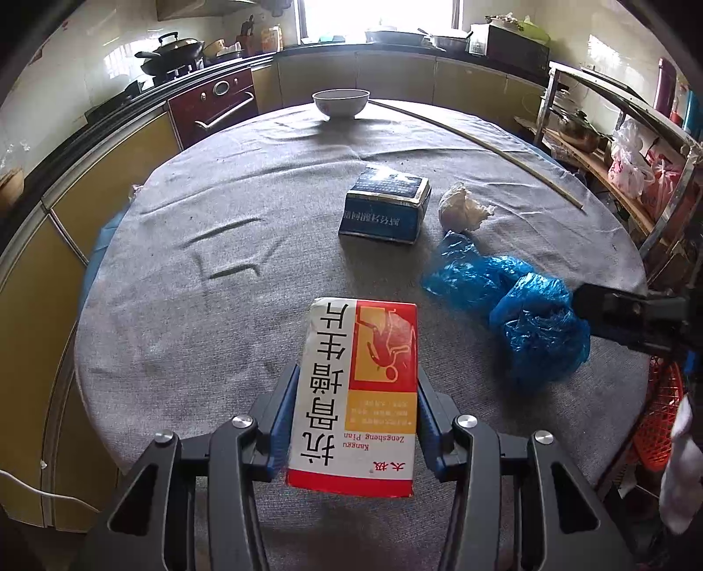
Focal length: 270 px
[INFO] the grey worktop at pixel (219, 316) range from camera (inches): 7.9
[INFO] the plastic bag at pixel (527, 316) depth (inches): 5.2
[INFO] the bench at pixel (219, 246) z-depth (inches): 9.8
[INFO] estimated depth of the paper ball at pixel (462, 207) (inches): 8.9
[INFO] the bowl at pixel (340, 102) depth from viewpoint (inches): 16.3
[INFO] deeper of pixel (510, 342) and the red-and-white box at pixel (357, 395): pixel (510, 342)
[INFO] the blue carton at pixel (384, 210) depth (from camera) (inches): 8.8
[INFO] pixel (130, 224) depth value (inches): 11.4
